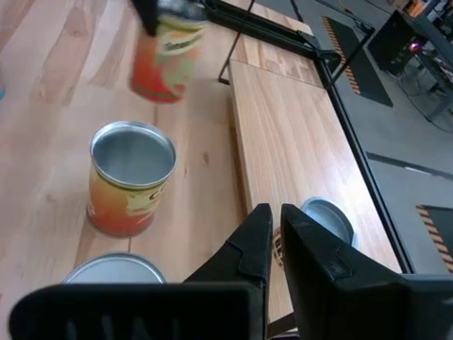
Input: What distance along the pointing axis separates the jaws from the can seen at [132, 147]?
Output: The fingertips would draw level with the can seen at [132, 147] after a forward move of 6.2 inches.
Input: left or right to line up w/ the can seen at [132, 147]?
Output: To center on the can seen at [132, 147], the arm must translate left.
